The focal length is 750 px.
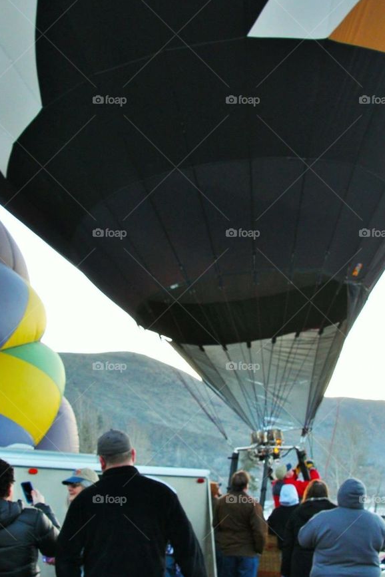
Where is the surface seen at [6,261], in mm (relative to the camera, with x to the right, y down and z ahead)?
(-2859, -406, 11598)

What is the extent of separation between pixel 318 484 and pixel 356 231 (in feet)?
12.3

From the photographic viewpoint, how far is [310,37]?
749cm

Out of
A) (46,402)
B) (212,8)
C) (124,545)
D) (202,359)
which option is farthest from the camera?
(46,402)

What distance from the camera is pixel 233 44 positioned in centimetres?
745

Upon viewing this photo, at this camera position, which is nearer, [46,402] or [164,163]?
[164,163]

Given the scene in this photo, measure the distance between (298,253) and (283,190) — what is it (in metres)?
0.73

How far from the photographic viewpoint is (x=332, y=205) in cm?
813

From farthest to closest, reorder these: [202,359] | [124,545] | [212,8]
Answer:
[202,359] → [212,8] → [124,545]

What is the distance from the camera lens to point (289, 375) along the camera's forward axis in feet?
29.0

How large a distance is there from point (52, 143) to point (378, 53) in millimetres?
3583

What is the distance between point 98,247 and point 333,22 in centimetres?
354

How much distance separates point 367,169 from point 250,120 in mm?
1394

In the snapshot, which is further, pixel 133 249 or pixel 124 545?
pixel 133 249

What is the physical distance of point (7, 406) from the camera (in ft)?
34.0

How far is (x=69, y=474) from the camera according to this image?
6458 millimetres

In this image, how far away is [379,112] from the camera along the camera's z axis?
25.8 ft

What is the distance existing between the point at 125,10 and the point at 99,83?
2.49 feet

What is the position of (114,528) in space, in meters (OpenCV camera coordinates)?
(-0.30, 0.93, 2.89)

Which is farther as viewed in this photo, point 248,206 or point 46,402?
point 46,402

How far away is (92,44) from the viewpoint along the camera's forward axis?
7.69m

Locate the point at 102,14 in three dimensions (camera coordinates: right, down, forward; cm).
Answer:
(-89, -270, 755)

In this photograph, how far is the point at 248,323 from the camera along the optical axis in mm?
8552
